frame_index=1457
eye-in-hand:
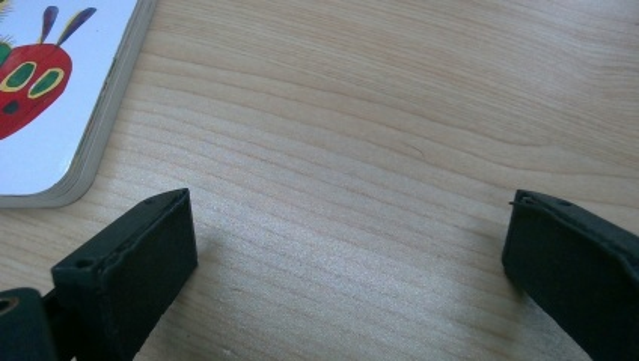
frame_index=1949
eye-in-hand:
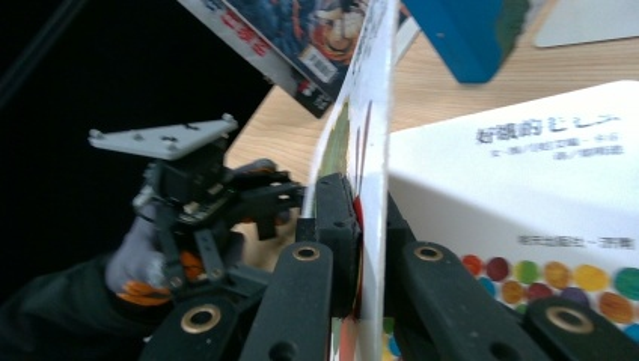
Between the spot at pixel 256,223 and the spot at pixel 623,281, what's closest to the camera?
The spot at pixel 623,281
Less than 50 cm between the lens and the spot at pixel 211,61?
No
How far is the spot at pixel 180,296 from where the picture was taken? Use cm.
18.1 cm
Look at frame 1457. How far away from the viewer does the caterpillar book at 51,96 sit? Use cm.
11.1 cm
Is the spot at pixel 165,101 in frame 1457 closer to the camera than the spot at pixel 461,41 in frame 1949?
Yes
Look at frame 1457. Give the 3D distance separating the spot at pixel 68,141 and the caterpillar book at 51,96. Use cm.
2.2 cm
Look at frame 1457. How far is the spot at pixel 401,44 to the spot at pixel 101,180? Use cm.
12.5 cm
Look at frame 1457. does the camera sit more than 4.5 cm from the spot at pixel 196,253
Yes
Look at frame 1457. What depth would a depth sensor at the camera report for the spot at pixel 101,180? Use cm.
10.9 cm
